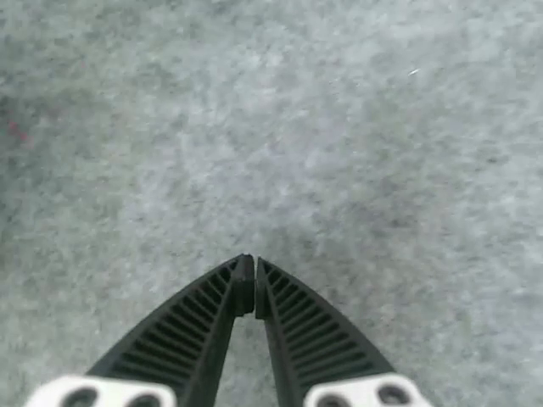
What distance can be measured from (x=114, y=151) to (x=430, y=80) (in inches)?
5.90

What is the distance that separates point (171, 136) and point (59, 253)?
0.219 ft

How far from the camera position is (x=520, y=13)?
19.6 centimetres

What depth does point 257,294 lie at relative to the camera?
4.69 inches

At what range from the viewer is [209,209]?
163 millimetres

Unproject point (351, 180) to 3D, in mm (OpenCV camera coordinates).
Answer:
(32, -11, 169)

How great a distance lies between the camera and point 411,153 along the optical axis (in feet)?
0.570

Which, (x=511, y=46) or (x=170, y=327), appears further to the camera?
(x=511, y=46)

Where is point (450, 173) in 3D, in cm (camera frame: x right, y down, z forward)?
(7.7, -1.4, 17.2)

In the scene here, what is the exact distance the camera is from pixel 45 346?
5.72 inches

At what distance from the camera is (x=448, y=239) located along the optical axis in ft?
0.539

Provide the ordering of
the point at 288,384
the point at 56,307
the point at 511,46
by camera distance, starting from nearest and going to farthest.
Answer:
1. the point at 288,384
2. the point at 56,307
3. the point at 511,46

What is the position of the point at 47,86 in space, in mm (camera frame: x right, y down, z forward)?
(-105, -54, 174)

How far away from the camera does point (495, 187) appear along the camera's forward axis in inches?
6.76

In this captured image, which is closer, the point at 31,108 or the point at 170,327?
the point at 170,327

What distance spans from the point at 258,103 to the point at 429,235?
0.315 feet

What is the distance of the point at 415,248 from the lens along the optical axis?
162mm

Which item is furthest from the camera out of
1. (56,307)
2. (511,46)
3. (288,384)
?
(511,46)

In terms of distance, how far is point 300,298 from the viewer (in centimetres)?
10.9

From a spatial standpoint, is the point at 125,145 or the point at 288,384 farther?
the point at 125,145

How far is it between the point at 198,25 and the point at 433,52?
4.53 inches

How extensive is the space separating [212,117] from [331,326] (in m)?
0.113

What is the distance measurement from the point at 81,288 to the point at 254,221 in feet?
0.239
